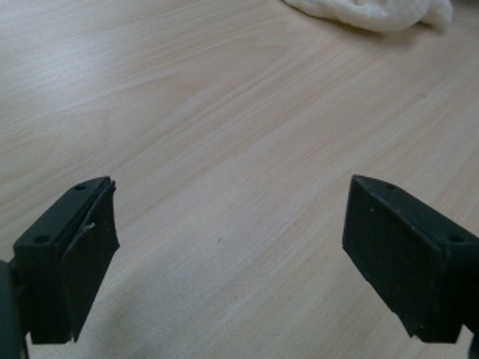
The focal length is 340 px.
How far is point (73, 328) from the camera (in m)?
0.067
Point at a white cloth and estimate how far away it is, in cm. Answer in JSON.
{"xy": [380, 10], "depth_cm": 24.9}
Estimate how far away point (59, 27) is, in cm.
22.5
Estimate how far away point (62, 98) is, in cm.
18.6
